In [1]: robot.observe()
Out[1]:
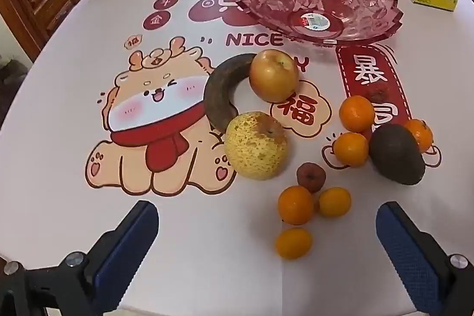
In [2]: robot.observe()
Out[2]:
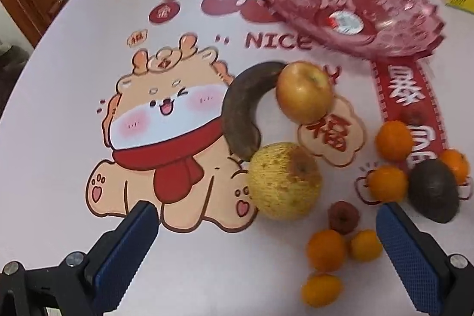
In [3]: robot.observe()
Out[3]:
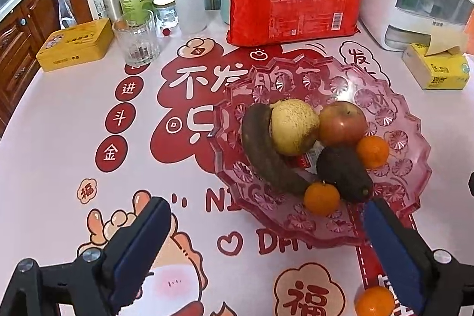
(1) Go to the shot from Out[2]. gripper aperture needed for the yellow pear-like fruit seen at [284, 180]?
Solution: 2.5 in
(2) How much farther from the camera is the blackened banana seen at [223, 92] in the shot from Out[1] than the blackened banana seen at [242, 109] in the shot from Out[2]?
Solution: 1.8 in
